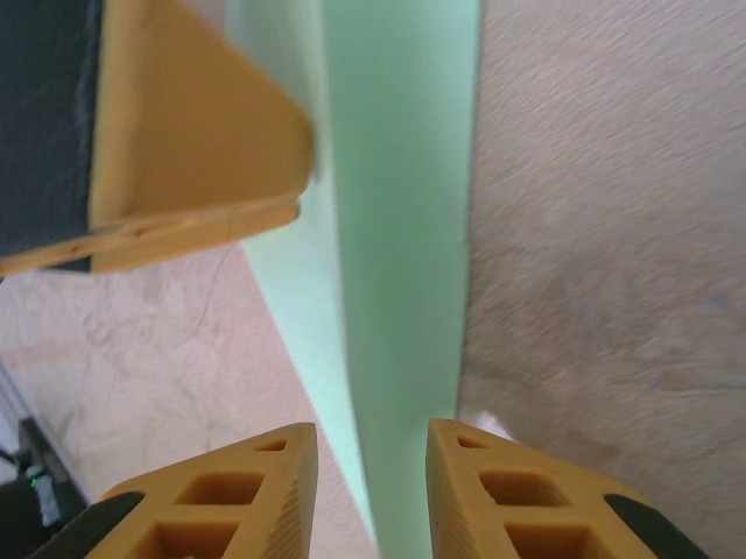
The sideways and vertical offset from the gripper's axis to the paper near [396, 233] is 0.5 cm right and 3.2 cm up.
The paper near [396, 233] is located 4.8 cm from the end effector's fingertips.
